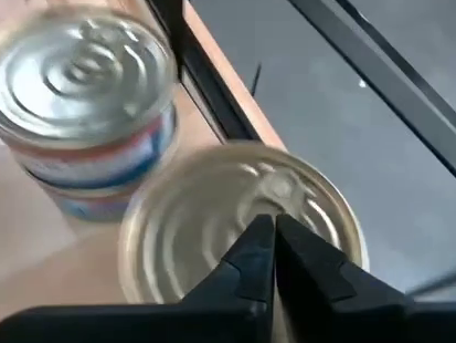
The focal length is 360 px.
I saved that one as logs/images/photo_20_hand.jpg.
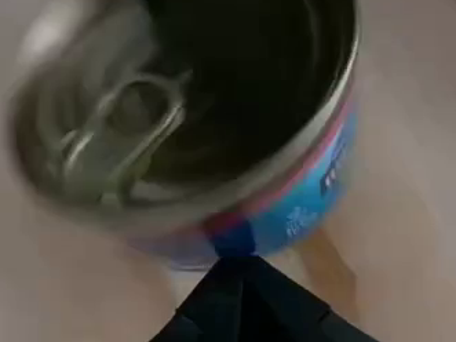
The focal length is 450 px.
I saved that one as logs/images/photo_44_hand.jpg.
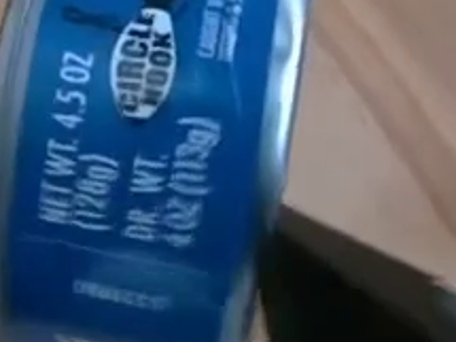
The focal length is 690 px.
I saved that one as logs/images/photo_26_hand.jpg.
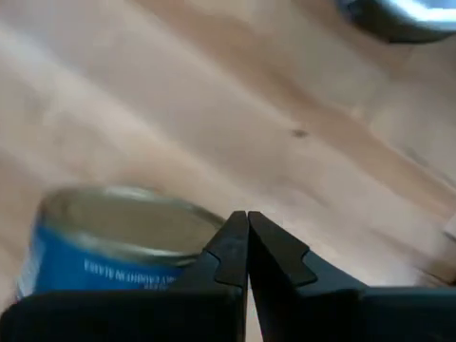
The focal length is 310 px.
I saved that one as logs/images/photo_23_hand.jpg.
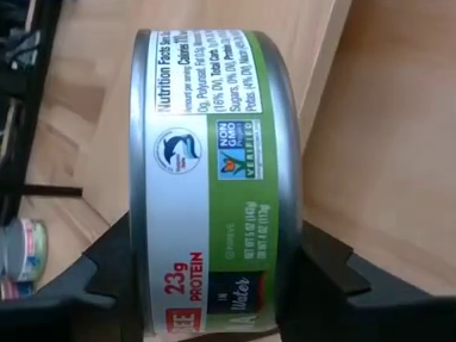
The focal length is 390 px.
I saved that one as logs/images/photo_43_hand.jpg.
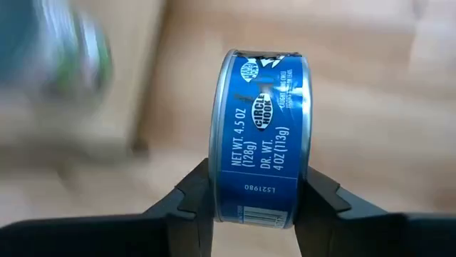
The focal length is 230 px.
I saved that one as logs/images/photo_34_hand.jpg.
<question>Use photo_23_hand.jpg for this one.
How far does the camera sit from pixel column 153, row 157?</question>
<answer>6.3 inches.</answer>
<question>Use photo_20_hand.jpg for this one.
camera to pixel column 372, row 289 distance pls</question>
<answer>2.4 inches.</answer>
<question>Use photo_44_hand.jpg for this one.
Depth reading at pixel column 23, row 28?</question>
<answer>7.0 inches.</answer>
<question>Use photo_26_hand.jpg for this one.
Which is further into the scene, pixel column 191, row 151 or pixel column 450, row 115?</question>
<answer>Pixel column 450, row 115.</answer>
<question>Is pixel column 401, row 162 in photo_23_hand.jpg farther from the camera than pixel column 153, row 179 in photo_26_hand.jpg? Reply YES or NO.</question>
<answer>YES.</answer>
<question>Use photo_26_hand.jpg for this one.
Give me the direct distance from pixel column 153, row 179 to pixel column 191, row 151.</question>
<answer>0.2 inches.</answer>
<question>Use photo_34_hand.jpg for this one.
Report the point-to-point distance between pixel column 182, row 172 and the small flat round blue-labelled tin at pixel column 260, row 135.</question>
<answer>7.0 inches.</answer>
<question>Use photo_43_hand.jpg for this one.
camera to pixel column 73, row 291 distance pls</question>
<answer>2.3 inches.</answer>
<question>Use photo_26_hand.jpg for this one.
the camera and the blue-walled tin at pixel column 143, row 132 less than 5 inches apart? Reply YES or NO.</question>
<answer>YES.</answer>
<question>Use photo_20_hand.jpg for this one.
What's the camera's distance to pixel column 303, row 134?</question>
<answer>55.1 inches.</answer>
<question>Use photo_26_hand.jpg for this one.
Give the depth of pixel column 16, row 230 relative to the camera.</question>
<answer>3.2 inches.</answer>
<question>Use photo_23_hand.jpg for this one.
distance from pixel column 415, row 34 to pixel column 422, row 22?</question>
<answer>0.7 inches.</answer>
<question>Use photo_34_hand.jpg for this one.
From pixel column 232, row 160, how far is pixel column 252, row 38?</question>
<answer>7.3 inches.</answer>
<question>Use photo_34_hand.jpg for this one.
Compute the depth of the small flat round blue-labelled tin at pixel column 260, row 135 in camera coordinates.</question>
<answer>3.0 inches.</answer>
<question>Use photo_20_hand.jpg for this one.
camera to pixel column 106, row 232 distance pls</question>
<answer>8.3 inches.</answer>
